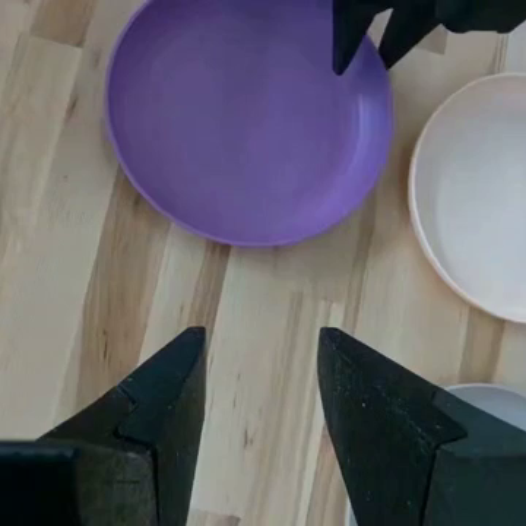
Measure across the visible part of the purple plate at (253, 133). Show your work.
True size ~ 19.4 cm
Edges: (110, 122), (392, 122)
Apparent size = 392 - 110 = 282 px
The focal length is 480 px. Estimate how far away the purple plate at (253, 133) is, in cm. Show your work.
Distance = focal length * true size / apparent size = 480 * 19.4 / 282 = 33.0 cm
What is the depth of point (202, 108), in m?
0.333
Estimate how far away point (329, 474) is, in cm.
32.2
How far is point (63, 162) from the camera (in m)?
0.322
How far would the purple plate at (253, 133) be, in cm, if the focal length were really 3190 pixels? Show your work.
Distance = focal length * true size / apparent size = 3190 * 19.4 / 282 = 219.5 cm
